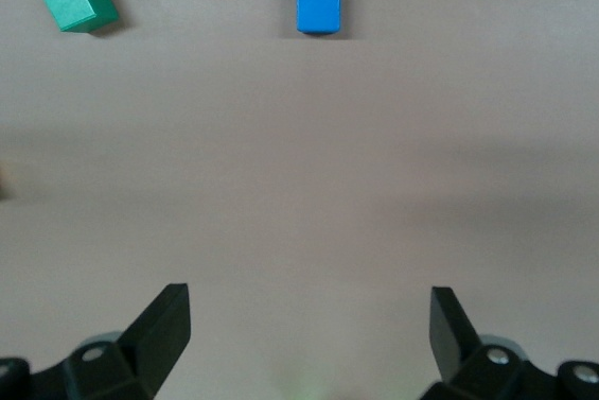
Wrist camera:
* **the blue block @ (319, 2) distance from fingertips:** 37.0 cm
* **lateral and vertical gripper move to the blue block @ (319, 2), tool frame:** 1.1 cm left and 18.6 cm up
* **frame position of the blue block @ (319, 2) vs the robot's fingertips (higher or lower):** higher
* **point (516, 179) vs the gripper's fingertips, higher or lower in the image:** higher
